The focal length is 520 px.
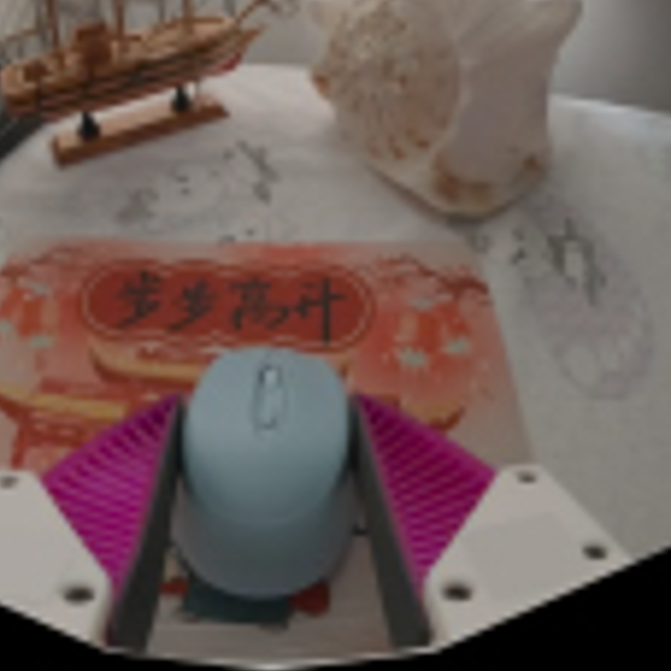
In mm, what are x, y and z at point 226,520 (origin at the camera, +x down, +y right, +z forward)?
(52, -28, 133)

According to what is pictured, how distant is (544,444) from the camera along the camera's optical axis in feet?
0.716

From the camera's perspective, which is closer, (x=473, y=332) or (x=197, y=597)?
(x=197, y=597)

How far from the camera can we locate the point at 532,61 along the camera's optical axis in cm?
24.7

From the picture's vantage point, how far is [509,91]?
0.257 m

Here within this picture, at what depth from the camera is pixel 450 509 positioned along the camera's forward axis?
0.341ft

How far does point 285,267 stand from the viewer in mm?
264

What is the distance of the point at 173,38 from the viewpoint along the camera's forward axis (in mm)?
277

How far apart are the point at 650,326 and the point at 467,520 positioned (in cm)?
22.8

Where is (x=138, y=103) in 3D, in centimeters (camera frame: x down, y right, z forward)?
(-16.8, -14.5, 33.2)

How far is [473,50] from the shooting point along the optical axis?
0.244 m

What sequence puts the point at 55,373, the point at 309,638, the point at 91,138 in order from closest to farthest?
the point at 309,638 < the point at 55,373 < the point at 91,138

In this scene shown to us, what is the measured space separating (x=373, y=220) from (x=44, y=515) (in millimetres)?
243

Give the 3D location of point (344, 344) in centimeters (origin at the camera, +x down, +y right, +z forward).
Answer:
(0.4, 0.4, 24.0)

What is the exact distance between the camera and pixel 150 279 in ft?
0.818

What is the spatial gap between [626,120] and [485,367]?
1.086 feet

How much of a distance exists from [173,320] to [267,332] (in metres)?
0.045

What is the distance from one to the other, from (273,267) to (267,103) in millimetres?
173

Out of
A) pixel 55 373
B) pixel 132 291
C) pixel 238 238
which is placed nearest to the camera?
pixel 55 373

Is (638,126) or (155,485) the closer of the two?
(155,485)

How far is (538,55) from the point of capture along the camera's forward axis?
9.61 inches

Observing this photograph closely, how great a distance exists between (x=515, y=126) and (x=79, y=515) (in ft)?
0.942

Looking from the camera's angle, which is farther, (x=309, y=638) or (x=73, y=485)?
(x=309, y=638)
